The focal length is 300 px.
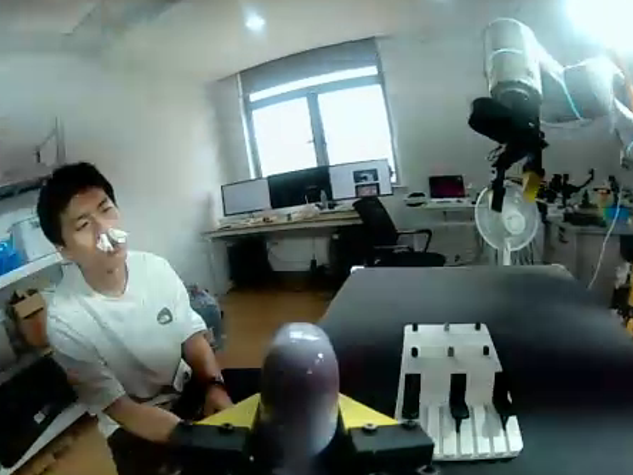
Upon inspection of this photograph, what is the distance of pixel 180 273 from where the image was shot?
2596mm

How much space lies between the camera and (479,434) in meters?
0.244

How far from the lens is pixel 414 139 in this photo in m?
2.789

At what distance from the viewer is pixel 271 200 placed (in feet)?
9.975

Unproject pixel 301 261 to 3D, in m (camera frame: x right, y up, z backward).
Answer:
(-0.170, -0.275, -3.404)

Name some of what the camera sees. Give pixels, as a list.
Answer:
- earbud case [300, 377]
- dark table [569, 407]

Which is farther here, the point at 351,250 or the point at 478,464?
the point at 351,250

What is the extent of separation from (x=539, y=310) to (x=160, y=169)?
282.3 centimetres

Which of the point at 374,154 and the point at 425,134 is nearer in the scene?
the point at 425,134

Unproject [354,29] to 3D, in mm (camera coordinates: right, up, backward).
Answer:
(400, 2078, -2431)

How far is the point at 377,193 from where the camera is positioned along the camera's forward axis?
8.953 feet

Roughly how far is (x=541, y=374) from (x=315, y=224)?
213.6 cm

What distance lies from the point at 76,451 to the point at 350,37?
3.971 meters

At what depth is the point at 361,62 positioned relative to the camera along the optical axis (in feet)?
9.058

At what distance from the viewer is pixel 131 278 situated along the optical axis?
652 mm

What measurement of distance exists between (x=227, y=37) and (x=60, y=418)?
320.6cm

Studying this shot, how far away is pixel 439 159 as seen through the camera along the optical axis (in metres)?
2.732

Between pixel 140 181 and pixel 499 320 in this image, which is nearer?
pixel 499 320
